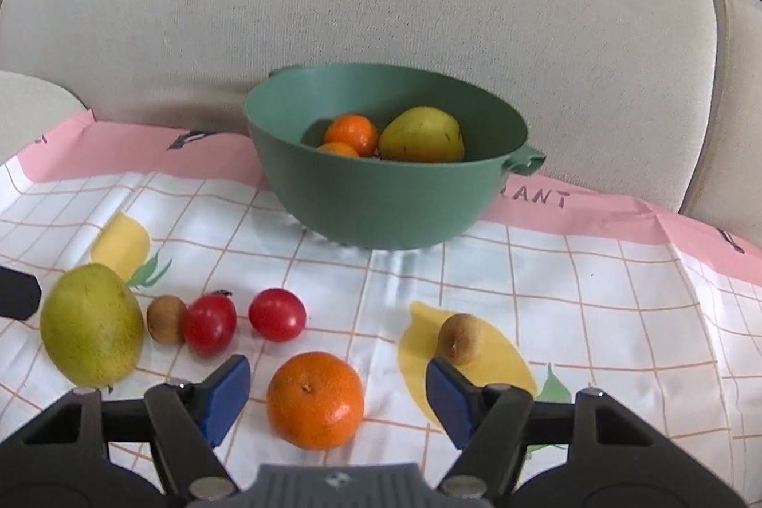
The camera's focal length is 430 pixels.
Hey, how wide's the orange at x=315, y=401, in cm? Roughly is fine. 4 centimeters
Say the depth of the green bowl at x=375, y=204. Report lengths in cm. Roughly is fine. 23 centimeters
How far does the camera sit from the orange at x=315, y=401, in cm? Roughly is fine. 18 centimeters
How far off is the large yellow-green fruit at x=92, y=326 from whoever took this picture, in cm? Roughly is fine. 19 centimeters
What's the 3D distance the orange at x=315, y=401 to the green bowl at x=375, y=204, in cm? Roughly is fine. 11 centimeters
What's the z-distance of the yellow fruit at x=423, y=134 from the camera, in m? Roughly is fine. 0.31 meters
